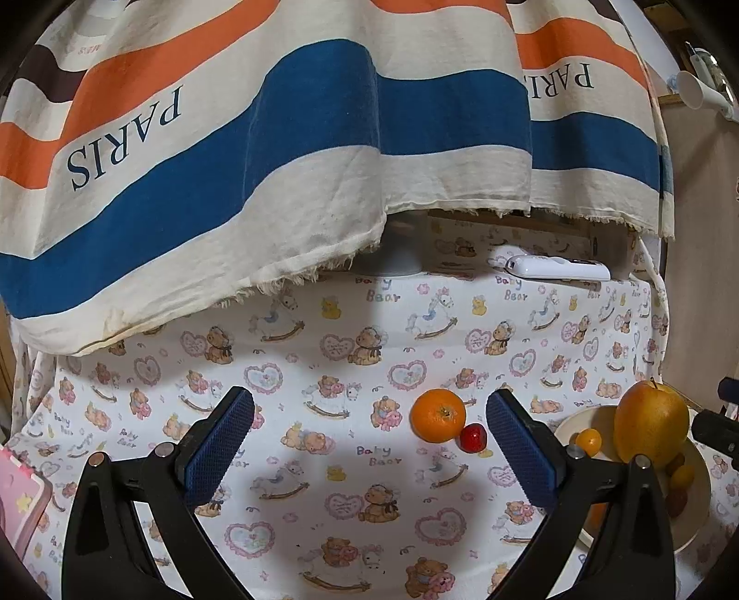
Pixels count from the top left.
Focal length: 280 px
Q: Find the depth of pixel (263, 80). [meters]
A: roughly 0.109 m
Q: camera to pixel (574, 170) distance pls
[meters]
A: roughly 0.217 m
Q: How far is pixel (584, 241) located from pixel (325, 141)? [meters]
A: roughly 0.444 m
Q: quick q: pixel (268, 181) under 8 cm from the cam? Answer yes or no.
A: no
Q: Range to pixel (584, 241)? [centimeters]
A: roughly 35.2 cm
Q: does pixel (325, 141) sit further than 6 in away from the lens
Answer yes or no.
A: no
